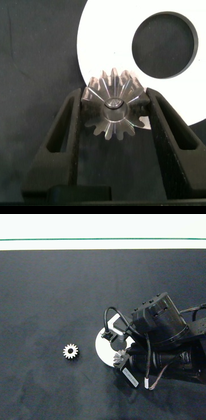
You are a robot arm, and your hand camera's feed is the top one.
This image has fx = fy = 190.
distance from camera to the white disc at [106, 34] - 14.3 centimetres.
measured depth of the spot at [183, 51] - 14.9 centimetres.
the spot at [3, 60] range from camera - 15.9 centimetres.
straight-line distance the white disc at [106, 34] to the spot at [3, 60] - 9.2 centimetres.
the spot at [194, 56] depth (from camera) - 14.5 centimetres.
